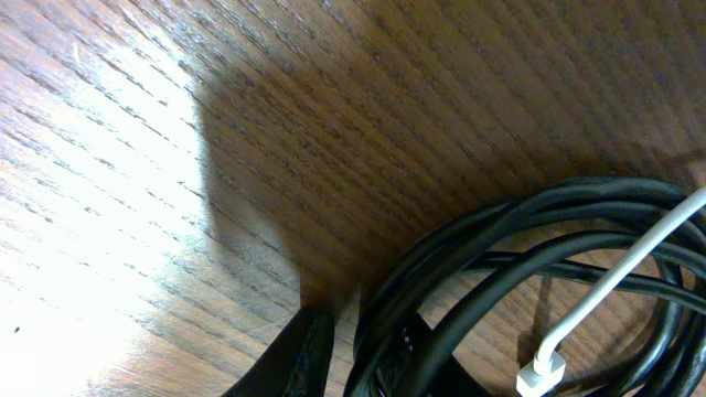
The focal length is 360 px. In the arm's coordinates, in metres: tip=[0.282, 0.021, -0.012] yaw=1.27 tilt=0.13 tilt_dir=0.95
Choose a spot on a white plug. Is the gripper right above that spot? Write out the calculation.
White plug: pixel (541, 375)
Where the gripper would land: (352, 325)
Gap right in the image ~ 0.052 m
Gap up in the image ~ -0.015 m
Image right, in the arm's axes = (cos(yaw), sin(yaw)) = (cos(1.27), sin(1.27)) = (0.296, 0.955)
Image up, in the arm's axes = (-sin(yaw), cos(yaw)) = (-0.955, 0.296)
Move = gap right * image right + gap up * image up = 0.052 * (0.296, 0.955) + (-0.015) * (-0.955, 0.296) = (0.030, 0.045) m
New position = tip + move = (0.282, 0.021) + (0.030, 0.045) = (0.312, 0.066) m
Distance to move = sqrt(0.030**2 + 0.045**2) = 0.054 m
Lined up (within 0.02 m)? 0.054 >= 0.02, so no
